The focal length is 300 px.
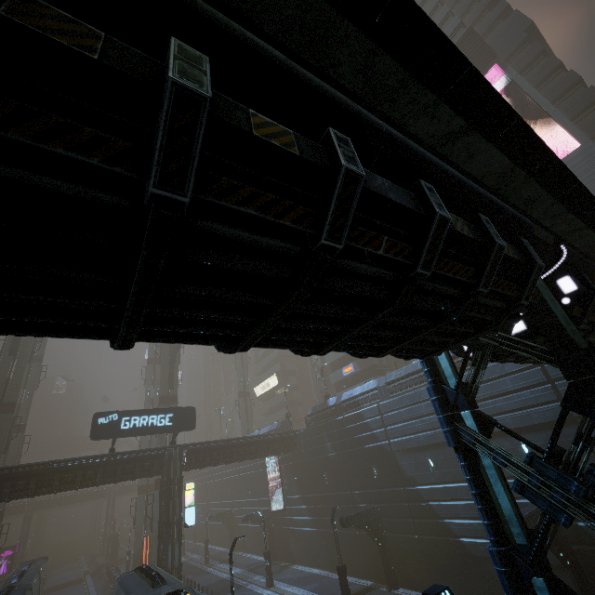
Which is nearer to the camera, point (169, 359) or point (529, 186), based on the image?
point (529, 186)

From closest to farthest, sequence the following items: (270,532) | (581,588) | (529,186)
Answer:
1. (529,186)
2. (581,588)
3. (270,532)

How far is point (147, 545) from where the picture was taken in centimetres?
3288

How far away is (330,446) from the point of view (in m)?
28.7

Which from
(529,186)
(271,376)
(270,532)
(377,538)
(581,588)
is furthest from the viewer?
(271,376)

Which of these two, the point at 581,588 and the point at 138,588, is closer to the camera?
the point at 581,588

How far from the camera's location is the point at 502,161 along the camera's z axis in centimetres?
455

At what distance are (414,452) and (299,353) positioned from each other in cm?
2143

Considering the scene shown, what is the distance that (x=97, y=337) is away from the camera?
10.2ft

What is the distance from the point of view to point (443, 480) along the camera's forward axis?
64.6 feet

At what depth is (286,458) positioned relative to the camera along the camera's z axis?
34.5 m

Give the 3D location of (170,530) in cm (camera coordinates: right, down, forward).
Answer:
(-1026, 1882, 2405)

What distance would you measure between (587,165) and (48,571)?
109 m

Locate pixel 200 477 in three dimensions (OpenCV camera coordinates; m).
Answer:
(-18.94, 35.07, 58.00)

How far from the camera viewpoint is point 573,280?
6.20 m

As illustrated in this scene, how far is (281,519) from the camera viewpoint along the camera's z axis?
33.8 m

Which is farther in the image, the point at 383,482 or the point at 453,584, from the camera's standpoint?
the point at 383,482

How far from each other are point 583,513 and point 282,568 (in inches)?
1414

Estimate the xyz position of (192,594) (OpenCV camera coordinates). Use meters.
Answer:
(-8.77, 24.91, 24.95)

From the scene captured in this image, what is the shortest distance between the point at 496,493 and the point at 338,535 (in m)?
26.2

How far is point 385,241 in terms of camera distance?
299 cm

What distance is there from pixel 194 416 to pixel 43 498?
6288cm

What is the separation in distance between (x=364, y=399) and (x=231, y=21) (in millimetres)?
27762
